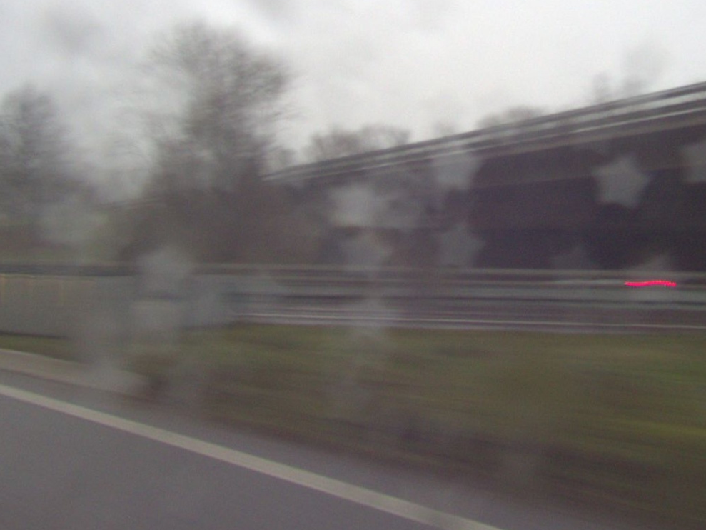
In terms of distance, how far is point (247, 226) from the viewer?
46.5m

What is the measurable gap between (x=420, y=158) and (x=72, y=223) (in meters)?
39.7

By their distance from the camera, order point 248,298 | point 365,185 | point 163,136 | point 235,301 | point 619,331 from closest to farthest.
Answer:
point 619,331
point 248,298
point 235,301
point 163,136
point 365,185

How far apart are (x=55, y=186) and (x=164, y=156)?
53.5 feet

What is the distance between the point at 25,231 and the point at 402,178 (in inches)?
1437

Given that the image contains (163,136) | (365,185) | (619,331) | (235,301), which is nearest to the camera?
(619,331)

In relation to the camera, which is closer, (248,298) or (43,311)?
(43,311)

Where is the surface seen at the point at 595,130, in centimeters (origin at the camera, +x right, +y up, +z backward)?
(1011, 546, -2873)

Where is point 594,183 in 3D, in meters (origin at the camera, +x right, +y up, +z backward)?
(15.66, 5.17, -44.84)

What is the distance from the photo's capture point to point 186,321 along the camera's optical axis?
1065 cm

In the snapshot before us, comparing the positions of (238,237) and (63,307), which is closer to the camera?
(63,307)

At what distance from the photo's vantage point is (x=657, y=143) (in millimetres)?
27984

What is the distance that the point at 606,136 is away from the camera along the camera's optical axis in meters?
29.9

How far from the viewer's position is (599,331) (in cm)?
908

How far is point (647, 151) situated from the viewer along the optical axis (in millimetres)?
28411

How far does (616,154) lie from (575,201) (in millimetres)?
15774

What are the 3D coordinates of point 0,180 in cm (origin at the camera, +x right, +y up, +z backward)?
(-2591, 618, -5467)

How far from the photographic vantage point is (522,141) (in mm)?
32421

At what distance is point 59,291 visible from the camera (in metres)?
9.81

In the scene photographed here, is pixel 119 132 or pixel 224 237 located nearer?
pixel 224 237

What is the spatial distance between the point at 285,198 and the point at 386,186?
807 cm

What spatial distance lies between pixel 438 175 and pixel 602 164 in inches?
467

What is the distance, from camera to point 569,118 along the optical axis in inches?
1191
